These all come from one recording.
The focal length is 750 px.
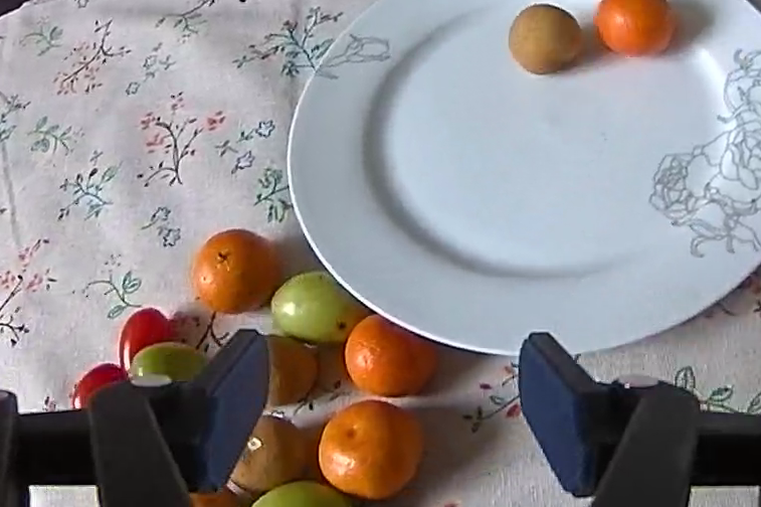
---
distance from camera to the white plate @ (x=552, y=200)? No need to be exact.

27 cm

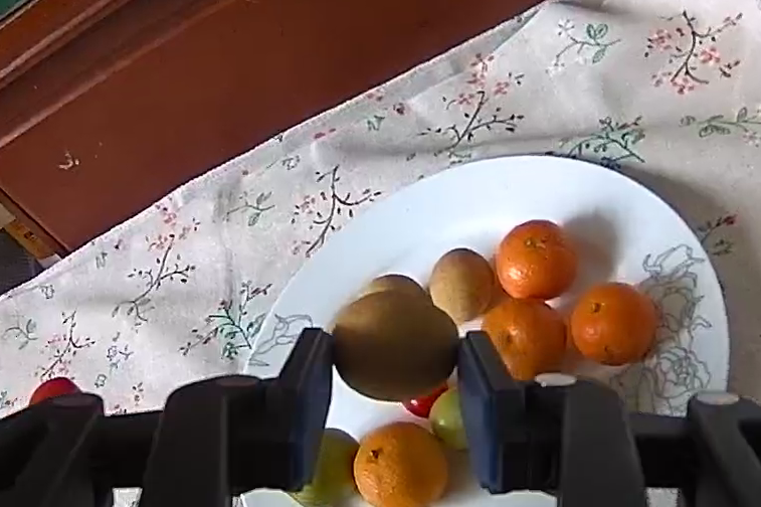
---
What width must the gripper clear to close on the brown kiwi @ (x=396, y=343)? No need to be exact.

2 cm

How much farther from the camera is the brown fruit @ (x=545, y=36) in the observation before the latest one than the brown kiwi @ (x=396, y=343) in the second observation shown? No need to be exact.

15 cm

